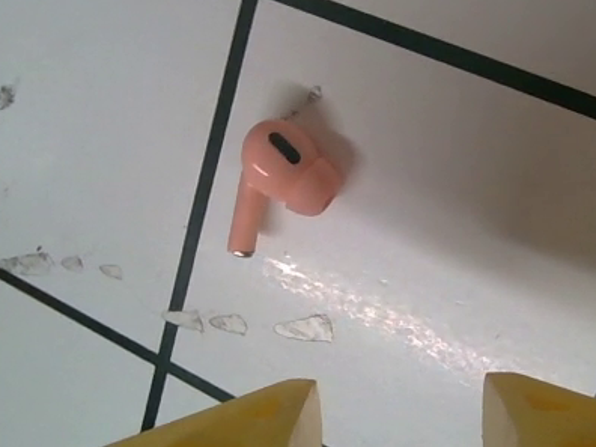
Query: Is the strip of image to the left of the white tile @ (x=107, y=38) narrower than the strip to its right?
Result: yes
Query: If this photo were printed on clear film and viewed from the back, would the earbud @ (x=288, y=170) be on the right or left of the white tile @ (x=107, y=38)?
Result: left
